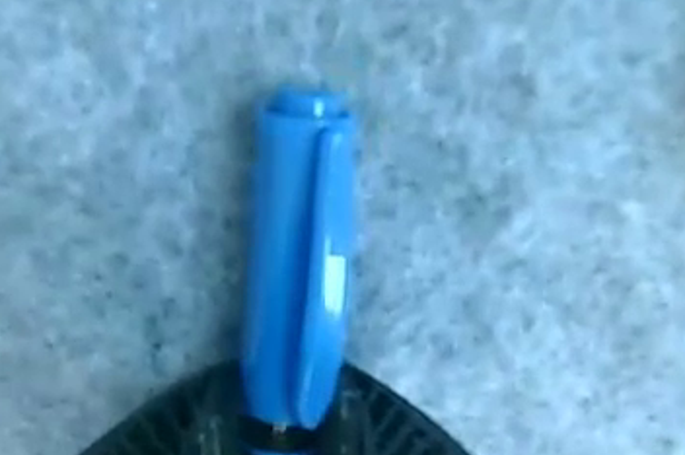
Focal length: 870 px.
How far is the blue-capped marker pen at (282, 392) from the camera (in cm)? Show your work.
Real size ~ 1.2 cm
Opposite edges: (243, 390), (333, 395)
Apparent size = sqrt((333 - 243)**2 + (395 - 390)**2) = 90 px
Distance from the camera = focal length * real size / apparent size = 870 * 1.2 / 90 = 11.6 cm
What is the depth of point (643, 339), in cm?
13.4
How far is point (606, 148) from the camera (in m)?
0.123
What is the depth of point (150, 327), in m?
0.135
